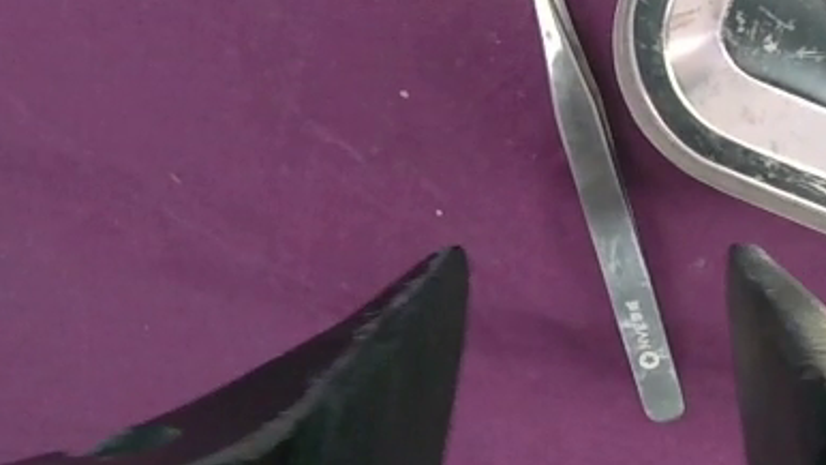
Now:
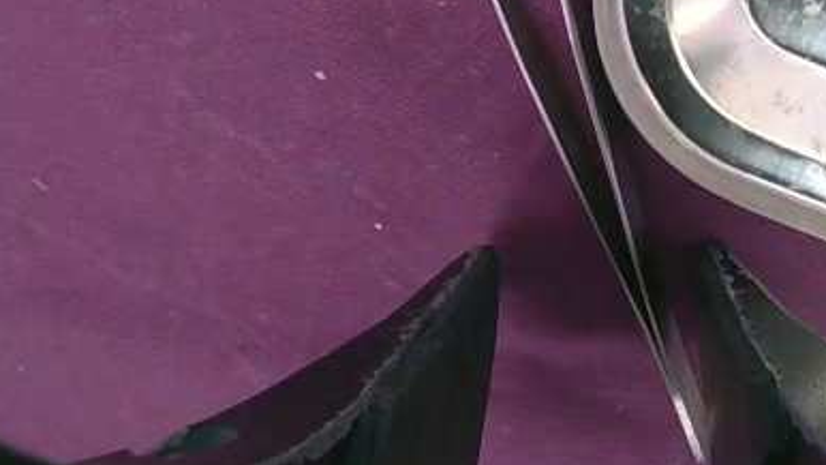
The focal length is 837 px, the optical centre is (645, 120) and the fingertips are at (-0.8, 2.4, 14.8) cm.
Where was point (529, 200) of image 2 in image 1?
[556, 192]
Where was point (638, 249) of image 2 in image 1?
[641, 229]
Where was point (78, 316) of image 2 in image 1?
[196, 283]
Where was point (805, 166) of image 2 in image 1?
[765, 162]
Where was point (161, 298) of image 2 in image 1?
[264, 270]
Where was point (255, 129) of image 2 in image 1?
[349, 136]
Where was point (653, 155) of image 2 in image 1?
[654, 153]
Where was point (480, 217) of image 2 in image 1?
[518, 205]
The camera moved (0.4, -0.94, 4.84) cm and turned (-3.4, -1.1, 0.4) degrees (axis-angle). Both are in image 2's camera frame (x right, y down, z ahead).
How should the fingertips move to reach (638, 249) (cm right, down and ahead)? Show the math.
Match in image 1: (641, 229)
Lens distortion: small
With the camera's turn undone = (641, 229) rotated by (3.4, 1.1, -0.4) degrees = (658, 179)
Disparity in y = 179 − 249 = -70 px
Pixels from centre = 179 − 120 = 59 px
Depth = (focal length × move down − pixels from centre × move ahead) / disparity = (837 × (-0.94) − 59 × 4.84) / (-70) = (-786.78 − 285.56) / (-70) = -1072.34 / (-70) = 15.3 cm
Right of the camera = (x − centre x) × depth / focal length = (638 − 645) × 15.3 / 837 = -0.1 cm
Down from the camera = (y − centre y) × depth / focal length = (249 − 120) × 15.3 / 837 = 2.4 cm
From the fingertips = (right, down, depth) − fingertips = (-0.1, 2.4, 15.3) − (-0.8, 2.4, 14.8) = (0.7, 0.0, 0.5) cm
Would closing now pinch that exact spot? yes
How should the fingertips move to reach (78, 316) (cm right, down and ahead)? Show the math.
Match in image 1: (196, 283)
Lens distortion: small
With the camera's turn undone = (196, 283) rotated by (3.4, 1.1, -0.4) degrees = (222, 234)
Disparity in x = 222 − 78 = 144 px
Pixels from centre = 222 − 645 = -423 px
Depth = (focal length × move right − pixels from centre × move ahead) / disparity = (837 × 0.4 − (-423) × 4.84) / 144 = (334.8 − (-2047.32)) / 144 = 2382.12 / 144 = 16.5 cm
Right of the camera = (x − centre x) × depth / focal length = (78 − 645) × 16.5 / 837 = -11.2 cm
Down from the camera = (y − centre y) × depth / focal length = (316 − 120) × 16.5 / 837 = 3.9 cm
From the fingertips = (right, down, depth) − fingertips = (-11.2, 3.9, 16.5) − (-0.8, 2.4, 14.8) = (-10.4, 1.5, 1.7) cm
Would closing now pinch that exact spot? no
